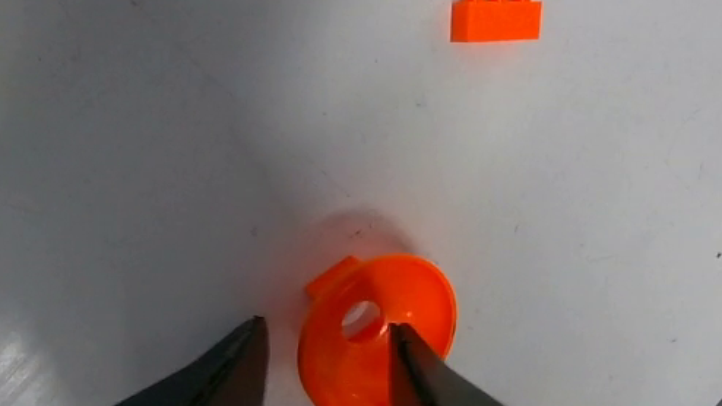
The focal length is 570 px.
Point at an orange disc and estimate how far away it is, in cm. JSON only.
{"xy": [358, 297], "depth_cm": 15.4}
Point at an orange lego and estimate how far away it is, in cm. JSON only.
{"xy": [499, 16], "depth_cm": 14.6}
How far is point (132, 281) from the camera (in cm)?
13.3
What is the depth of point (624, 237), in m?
0.21
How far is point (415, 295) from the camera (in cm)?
16.1
